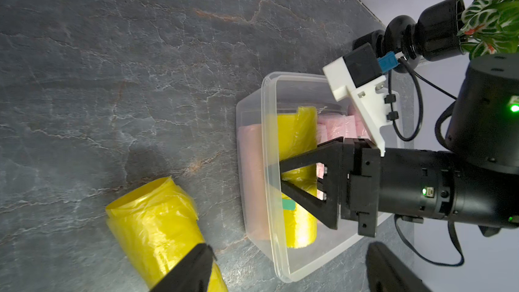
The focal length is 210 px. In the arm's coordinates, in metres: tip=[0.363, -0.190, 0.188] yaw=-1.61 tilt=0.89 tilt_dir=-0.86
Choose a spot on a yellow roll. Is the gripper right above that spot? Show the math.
Yellow roll: pixel (152, 219)
Going straight down, the gripper lands at: (192, 205)
Offset right in the image ≈ -0.034 m
Offset up in the image ≈ -0.004 m
Image right, in the arm's axes = (cos(yaw), sin(yaw)) = (cos(-1.61), sin(-1.61)) = (-0.039, -0.999)
Image up, in the arm's axes = (-sin(yaw), cos(yaw)) = (0.999, -0.039)
Move = offset right × image right + offset up × image up = -0.034 × (-0.039, -0.999) + (-0.004) × (0.999, -0.039) = (-0.003, 0.034) m
Target = tip + move = (0.363, -0.190) + (-0.003, 0.034) = (0.360, -0.156) m
Length of the move = √((-0.003)² + 0.034²) = 0.034 m
Lined up (within 0.02 m)? 0.034 ≥ 0.02, so no
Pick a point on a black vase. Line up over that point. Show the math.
Black vase: pixel (428, 39)
Going straight down, the gripper lands at: (192, 205)
Offset right in the image ≈ 0.342 m
Offset up in the image ≈ 0.229 m
Image right, in the arm's axes = (cos(yaw), sin(yaw)) = (cos(-1.61), sin(-1.61)) = (-0.039, -0.999)
Image up, in the arm's axes = (-sin(yaw), cos(yaw)) = (0.999, -0.039)
Move = offset right × image right + offset up × image up = 0.342 × (-0.039, -0.999) + 0.229 × (0.999, -0.039) = (0.215, -0.351) m
Target = tip + move = (0.363, -0.190) + (0.215, -0.351) = (0.578, -0.541) m
Length of the move = √(0.215² + (-0.351)²) = 0.412 m
Lined up before the move (within 0.02 m)? 0.412 ≥ 0.02, so no
